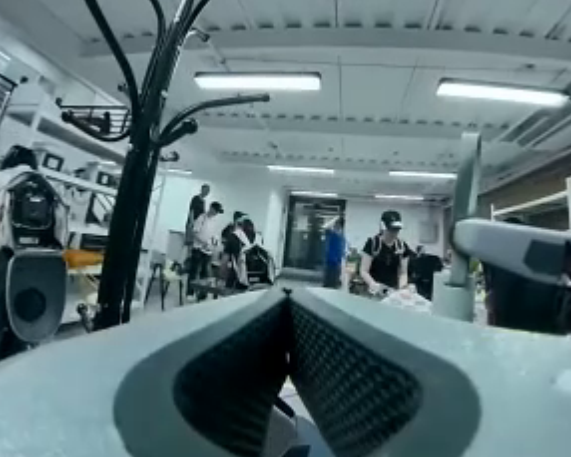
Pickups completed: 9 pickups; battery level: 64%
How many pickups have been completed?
9 pickups have been completed.

How much distance lies between pixel (264, 222) and the coat rack at (132, 158), point to point? (Unit: feet)
12.0 feet

Pick the nearer of the coat rack at (132, 158) and pixel (264, 222).
the coat rack at (132, 158)

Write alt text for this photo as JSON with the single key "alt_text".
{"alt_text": "View past a gripper's jaws into a bright room with people, shelves and a black stand with curved arms."}

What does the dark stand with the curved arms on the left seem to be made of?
It seems to be made of black metal.

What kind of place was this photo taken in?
It was taken in a large indoor room with shelves, like a workshop or lab.

